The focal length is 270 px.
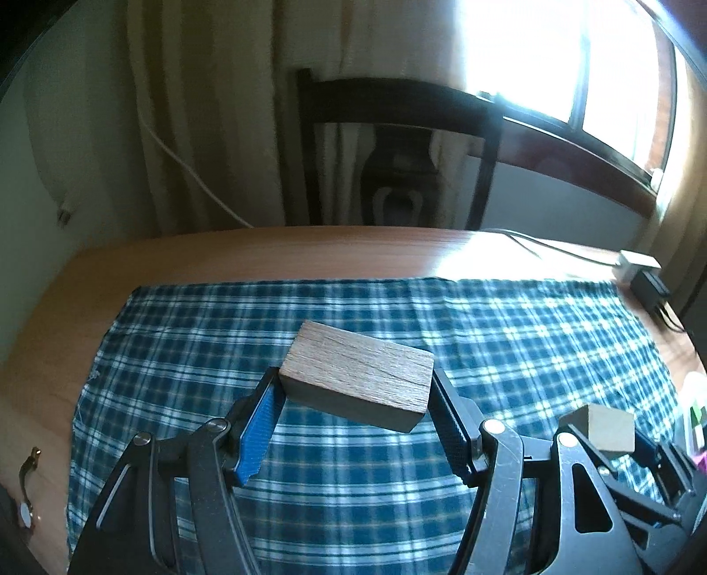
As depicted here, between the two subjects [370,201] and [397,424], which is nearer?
[397,424]

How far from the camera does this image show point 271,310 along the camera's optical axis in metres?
0.226

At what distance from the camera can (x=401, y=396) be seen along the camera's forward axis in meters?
0.099

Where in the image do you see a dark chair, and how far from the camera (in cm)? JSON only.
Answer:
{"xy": [397, 146], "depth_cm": 46.0}

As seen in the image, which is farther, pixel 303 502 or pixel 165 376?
pixel 165 376

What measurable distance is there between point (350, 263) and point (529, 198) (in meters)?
0.573

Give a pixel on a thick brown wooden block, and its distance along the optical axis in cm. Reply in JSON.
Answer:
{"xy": [357, 373], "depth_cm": 10.5}

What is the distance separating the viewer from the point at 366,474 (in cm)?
13.4

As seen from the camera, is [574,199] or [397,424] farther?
[574,199]

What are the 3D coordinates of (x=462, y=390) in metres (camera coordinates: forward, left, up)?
(0.174, -0.077, -0.064)

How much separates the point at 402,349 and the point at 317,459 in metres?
0.089

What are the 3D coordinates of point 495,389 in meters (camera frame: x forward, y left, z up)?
(0.174, -0.104, -0.066)

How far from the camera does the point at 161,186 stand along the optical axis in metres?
0.452

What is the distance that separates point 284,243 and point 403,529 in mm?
295

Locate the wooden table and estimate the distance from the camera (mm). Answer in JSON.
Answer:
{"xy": [265, 251], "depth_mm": 291}

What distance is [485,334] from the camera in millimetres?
212

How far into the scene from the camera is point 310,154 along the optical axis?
1.529 feet

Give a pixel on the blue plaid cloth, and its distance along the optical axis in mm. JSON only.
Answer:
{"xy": [221, 319], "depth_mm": 217}

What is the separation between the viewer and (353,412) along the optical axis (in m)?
0.109

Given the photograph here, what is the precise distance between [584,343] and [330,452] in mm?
260

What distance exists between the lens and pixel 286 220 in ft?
1.749
